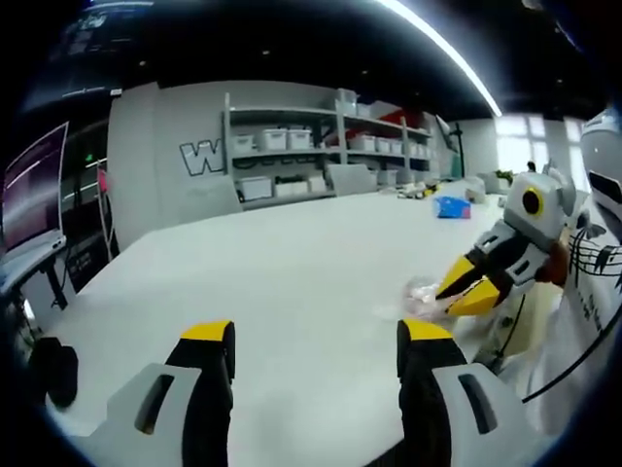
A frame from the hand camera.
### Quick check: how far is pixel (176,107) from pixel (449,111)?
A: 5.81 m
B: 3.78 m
A

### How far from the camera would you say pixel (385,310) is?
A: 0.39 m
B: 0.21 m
B

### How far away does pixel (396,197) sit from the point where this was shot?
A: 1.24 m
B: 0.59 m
A

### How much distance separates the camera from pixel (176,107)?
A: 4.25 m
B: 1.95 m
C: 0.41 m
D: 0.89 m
B

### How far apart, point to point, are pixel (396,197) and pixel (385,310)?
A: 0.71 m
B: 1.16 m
B

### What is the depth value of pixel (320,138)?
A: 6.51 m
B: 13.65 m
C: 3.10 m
C

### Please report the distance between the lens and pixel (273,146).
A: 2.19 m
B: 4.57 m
A

